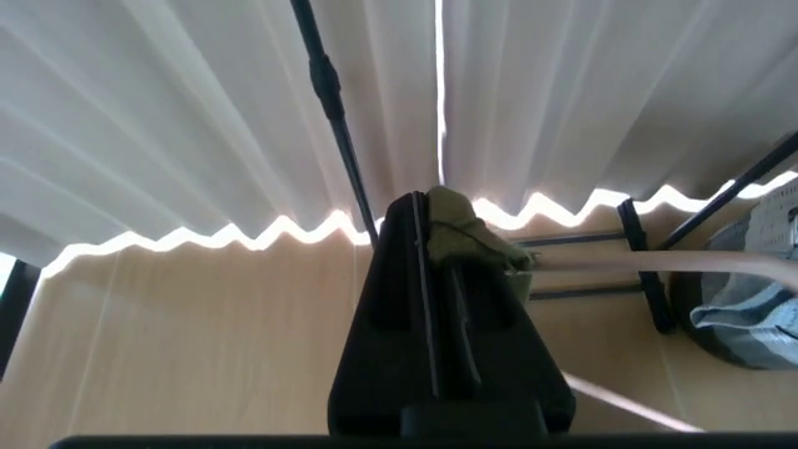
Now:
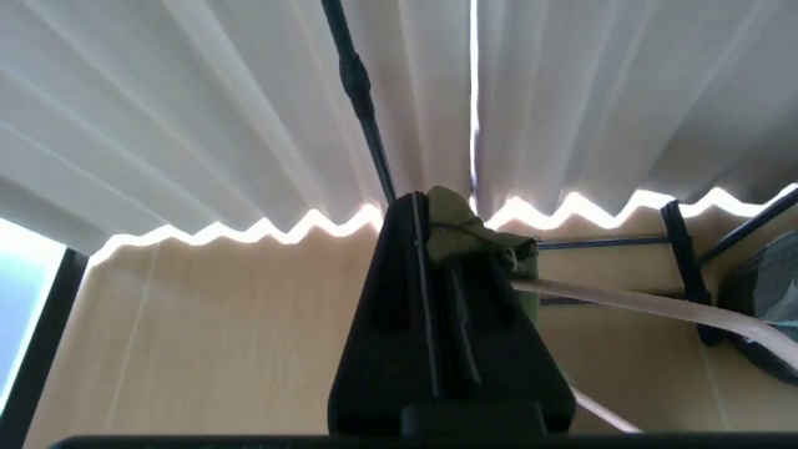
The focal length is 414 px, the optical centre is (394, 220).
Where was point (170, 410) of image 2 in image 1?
[135, 426]
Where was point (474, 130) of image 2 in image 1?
[441, 133]
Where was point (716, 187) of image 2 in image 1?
[666, 185]
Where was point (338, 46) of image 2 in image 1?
[307, 46]
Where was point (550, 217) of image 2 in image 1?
[515, 217]
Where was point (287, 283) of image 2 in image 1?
[257, 289]
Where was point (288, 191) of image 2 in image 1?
[256, 197]
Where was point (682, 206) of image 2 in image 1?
[636, 203]
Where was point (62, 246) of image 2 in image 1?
[12, 258]
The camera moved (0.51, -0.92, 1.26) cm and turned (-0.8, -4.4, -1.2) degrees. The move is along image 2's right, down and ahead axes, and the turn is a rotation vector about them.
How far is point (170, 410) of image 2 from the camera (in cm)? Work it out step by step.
In image 1: (135, 426)
Lens distortion: small
With the camera's turn undone = (135, 426) rotated by (0.8, 4.4, 1.2) degrees = (175, 405)
Shift in x = 175 - 170 = 5 px, too small to triangulate
Depth by eye ≈ 117.6 cm
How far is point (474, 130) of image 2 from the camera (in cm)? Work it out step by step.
In image 1: (441, 133)
Lens distortion: small
With the camera's turn undone = (441, 133) rotated by (0.8, 4.4, 1.2) degrees = (476, 127)
Shift in y = 127 - 130 = -3 px, too small to triangulate
Depth by eye ≈ 85.9 cm
